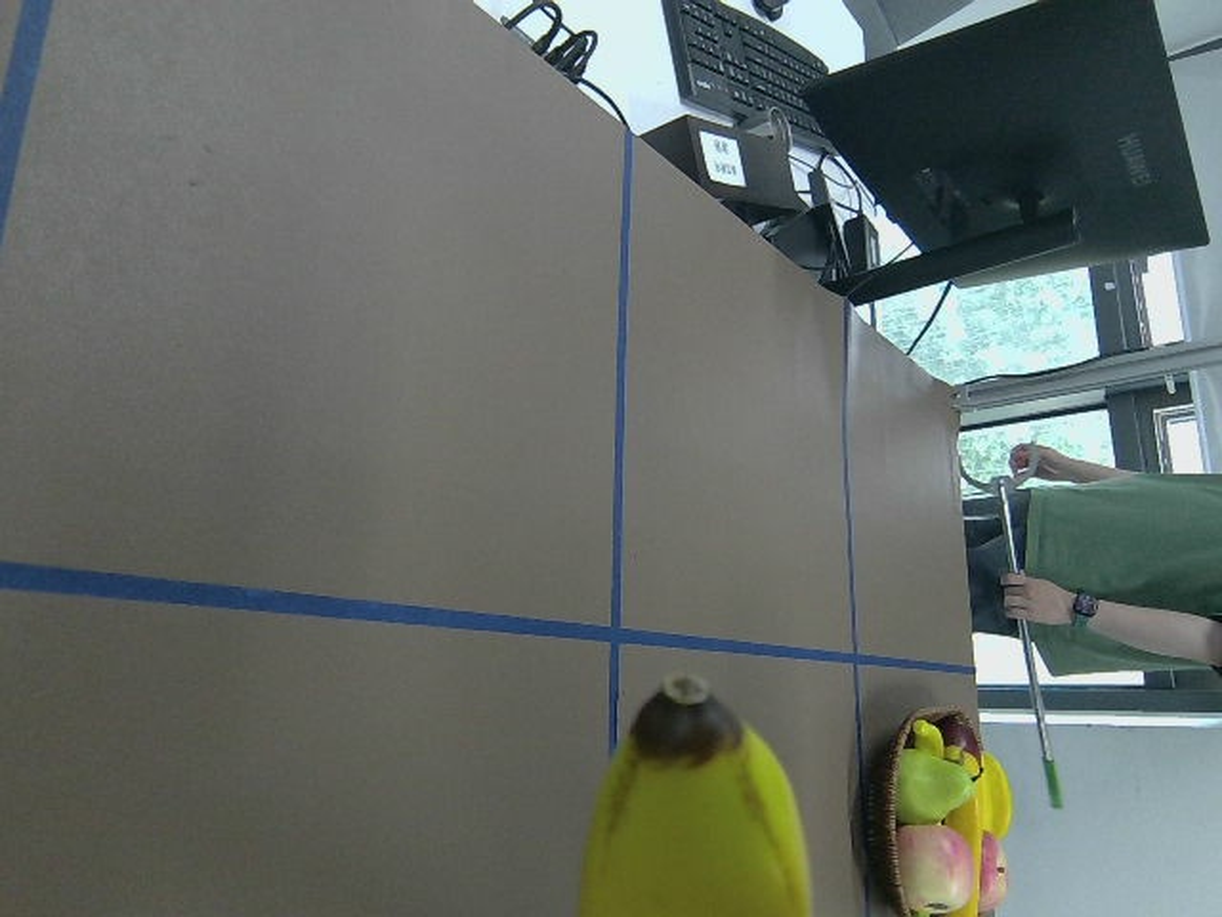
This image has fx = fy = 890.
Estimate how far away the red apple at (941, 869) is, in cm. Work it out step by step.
True span ≈ 6.7 cm
Opposite edges: (900, 869), (972, 869)
Span in pixels = 972 - 900 = 72 px
Depth = focal length × true span / span in pixels = 890 × 6.7 / 72 = 82.8 cm
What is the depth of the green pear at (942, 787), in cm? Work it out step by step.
True span ≈ 6.9 cm
Opposite edges: (898, 787), (972, 787)
Span in pixels = 972 - 898 = 74 px
Depth = focal length × true span / span in pixels = 890 × 6.9 / 74 = 83.0 cm
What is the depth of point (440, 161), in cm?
53.9
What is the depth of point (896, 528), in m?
1.04
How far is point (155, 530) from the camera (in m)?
0.38
